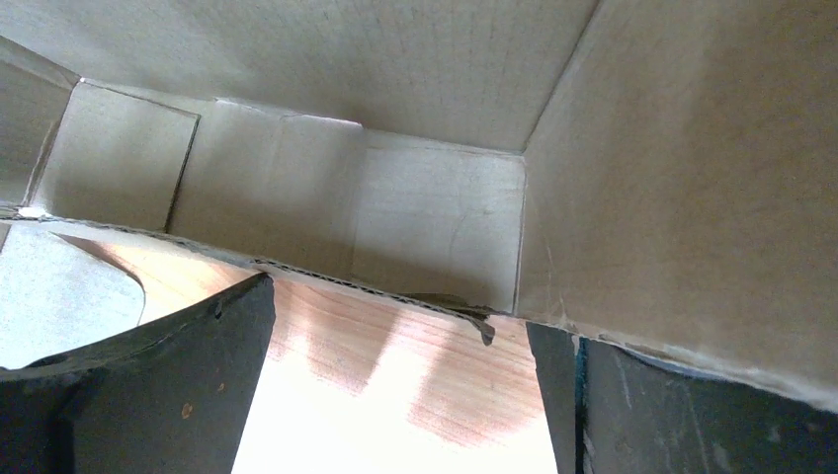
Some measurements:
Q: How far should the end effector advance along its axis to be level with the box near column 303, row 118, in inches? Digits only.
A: 2.2
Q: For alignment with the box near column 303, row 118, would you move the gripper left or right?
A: left
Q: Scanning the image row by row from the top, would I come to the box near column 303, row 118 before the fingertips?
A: yes
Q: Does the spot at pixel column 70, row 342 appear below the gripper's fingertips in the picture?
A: yes
